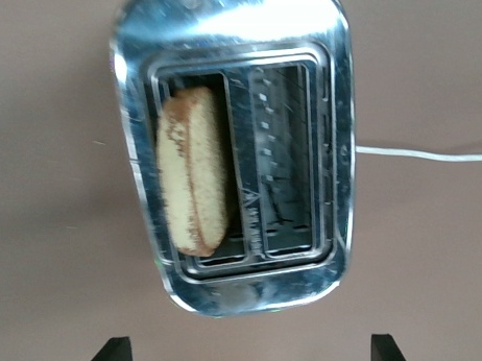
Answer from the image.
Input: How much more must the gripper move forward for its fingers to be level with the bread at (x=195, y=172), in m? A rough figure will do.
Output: 0.09 m
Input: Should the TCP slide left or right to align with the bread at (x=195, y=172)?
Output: Left
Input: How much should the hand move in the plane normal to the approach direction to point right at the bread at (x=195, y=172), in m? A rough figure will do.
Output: Left by 0.04 m / up by 0.06 m
